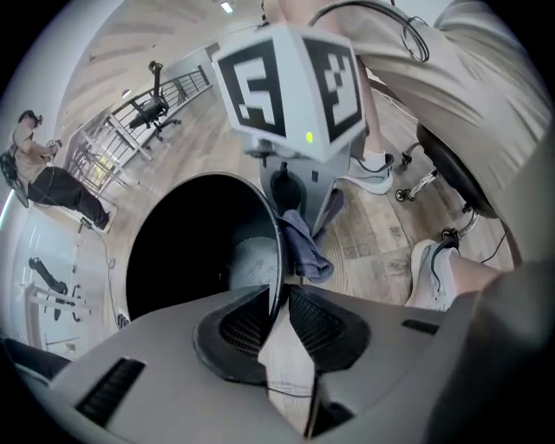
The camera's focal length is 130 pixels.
the surface at (380, 252) z distance from camera - 28.3 centimeters
range to the surface at (327, 206) - 13.7 centimeters
true distance the surface at (307, 176) to the cloth at pixel (304, 251) - 8.2 centimeters
the surface at (249, 121) range from camera - 7.9 centimeters
distant one of the cloth at pixel (304, 251), the surface at (361, 166) - the surface at (361, 166)
